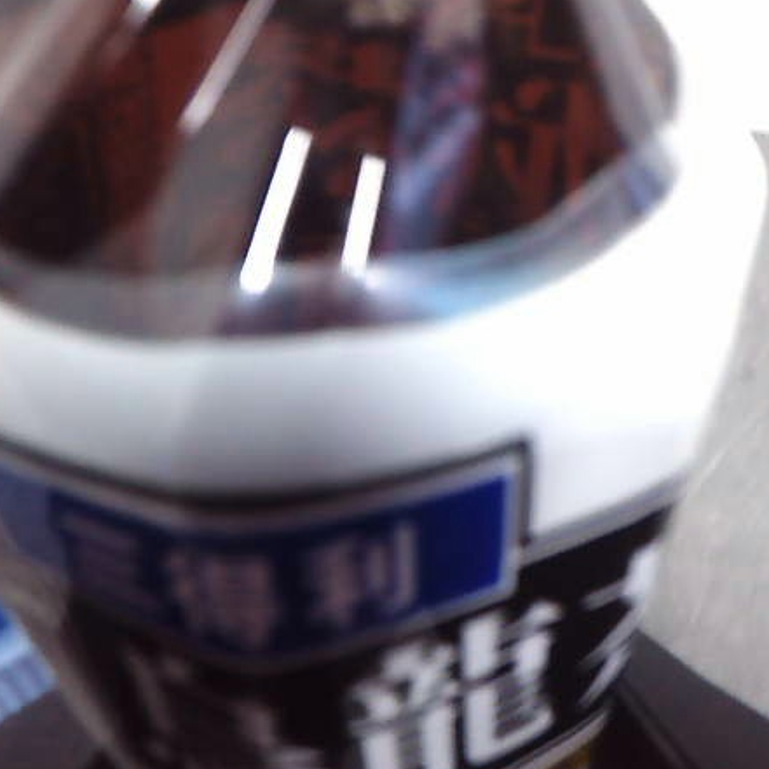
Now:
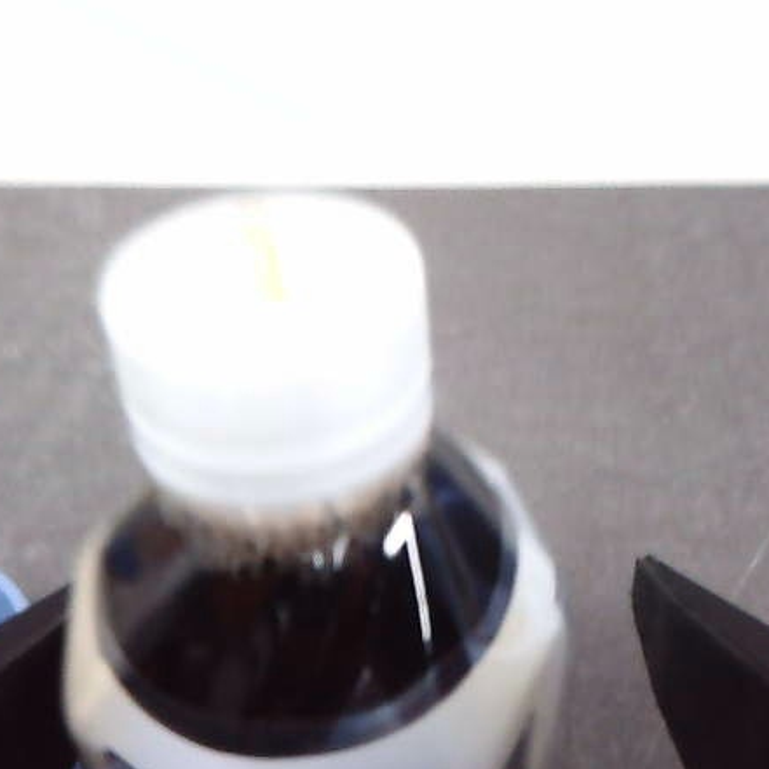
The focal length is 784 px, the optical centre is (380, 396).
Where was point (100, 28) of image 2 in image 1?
out of view
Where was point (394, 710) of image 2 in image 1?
moved
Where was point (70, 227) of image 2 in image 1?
hidden
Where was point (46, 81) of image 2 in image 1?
out of view
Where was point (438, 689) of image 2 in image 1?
moved
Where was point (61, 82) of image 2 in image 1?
out of view
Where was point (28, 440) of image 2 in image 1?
hidden
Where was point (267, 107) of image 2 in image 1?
hidden
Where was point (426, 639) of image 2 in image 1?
moved
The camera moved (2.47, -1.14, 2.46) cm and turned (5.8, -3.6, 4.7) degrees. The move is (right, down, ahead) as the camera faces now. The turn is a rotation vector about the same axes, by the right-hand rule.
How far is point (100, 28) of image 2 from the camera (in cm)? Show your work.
Same point in image 1: out of view, so can't triangulate
Depth by eye: about 53.8 cm
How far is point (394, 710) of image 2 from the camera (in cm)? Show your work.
Same point in image 1: it moved, so can't triangulate
Depth by eye: about 7.7 cm
